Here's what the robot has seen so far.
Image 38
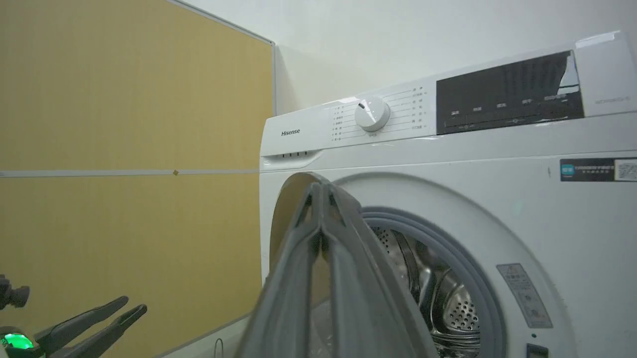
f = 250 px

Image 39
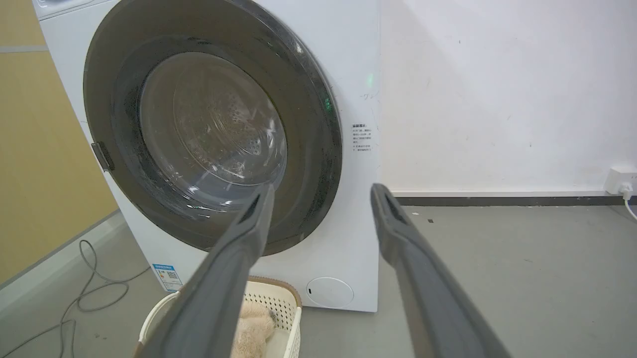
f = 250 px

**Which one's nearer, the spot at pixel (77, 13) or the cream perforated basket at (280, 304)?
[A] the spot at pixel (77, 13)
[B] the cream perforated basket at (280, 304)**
A

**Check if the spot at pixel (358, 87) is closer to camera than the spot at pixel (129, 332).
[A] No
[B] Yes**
B

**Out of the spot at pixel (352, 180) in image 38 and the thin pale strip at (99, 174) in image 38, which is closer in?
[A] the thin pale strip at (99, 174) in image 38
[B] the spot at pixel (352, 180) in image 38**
B

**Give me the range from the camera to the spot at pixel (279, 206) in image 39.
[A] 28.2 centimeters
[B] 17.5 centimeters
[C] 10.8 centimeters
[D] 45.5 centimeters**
D

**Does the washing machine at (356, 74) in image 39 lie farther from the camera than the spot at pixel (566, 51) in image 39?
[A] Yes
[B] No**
B

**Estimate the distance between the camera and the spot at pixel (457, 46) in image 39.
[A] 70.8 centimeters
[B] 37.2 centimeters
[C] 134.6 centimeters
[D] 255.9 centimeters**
A

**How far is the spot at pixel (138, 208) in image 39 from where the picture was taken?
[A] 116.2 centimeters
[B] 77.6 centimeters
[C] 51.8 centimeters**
C

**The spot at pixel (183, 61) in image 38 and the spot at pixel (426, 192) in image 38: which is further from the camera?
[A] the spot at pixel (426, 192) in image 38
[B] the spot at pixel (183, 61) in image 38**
B

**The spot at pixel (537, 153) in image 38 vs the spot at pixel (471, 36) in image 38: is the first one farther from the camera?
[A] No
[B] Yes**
A

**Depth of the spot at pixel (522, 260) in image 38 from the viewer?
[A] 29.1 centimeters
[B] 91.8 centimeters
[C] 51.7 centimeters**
A

